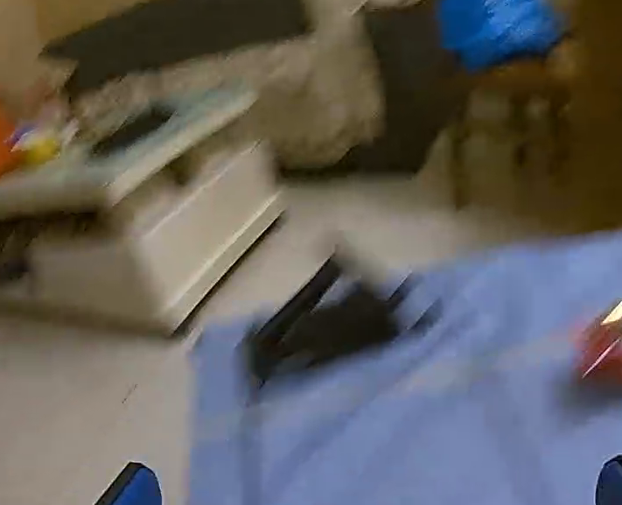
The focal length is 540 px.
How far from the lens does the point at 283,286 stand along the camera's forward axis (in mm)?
1383

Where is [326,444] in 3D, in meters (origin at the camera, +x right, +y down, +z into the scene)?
(0.009, 0.124, 0.335)

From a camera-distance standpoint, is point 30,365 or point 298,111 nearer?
point 30,365

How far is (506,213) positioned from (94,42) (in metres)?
2.53

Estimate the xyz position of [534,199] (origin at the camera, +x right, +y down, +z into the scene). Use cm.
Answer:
(64.1, -16.6, 145.6)

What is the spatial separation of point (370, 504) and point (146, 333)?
1180mm

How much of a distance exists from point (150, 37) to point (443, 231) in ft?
6.59

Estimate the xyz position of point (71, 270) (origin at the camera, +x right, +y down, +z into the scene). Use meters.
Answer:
(-0.658, 0.035, 1.369)

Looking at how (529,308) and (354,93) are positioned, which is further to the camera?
(354,93)

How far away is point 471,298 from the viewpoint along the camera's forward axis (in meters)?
0.43

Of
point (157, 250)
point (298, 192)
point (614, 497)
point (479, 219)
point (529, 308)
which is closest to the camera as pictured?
point (614, 497)

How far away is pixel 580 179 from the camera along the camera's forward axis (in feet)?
2.99

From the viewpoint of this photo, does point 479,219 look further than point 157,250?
Yes

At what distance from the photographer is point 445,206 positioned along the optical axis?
5.050ft

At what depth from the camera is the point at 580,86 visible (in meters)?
0.82

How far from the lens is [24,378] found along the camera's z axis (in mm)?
1343

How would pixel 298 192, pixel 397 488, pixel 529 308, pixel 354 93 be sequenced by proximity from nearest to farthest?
pixel 397 488
pixel 529 308
pixel 354 93
pixel 298 192

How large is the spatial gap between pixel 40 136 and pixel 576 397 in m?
1.57

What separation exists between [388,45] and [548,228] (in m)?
0.73

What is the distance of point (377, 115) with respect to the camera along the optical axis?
168.0 centimetres

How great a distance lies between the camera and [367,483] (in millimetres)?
299

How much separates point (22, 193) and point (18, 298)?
479mm

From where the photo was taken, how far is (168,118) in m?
1.36
